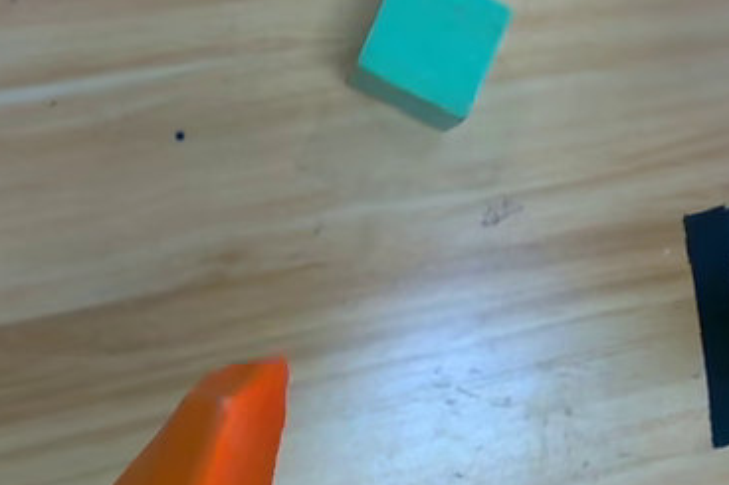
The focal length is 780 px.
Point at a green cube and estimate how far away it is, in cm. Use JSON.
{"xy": [434, 38], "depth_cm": 25.3}
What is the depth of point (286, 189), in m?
0.289
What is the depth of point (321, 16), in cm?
28.3
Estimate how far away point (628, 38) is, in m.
0.309
